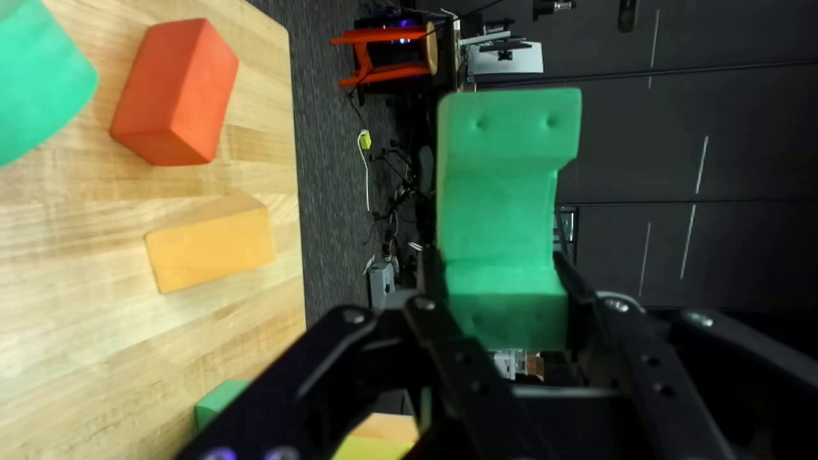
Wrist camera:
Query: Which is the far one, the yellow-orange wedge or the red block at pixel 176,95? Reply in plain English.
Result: The yellow-orange wedge sits farther back.
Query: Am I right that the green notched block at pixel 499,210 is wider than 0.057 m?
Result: No.
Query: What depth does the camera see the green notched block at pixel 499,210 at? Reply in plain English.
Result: The camera is 0.152 m from the green notched block at pixel 499,210.
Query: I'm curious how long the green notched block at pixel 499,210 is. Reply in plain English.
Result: About 0.079 m, I think.
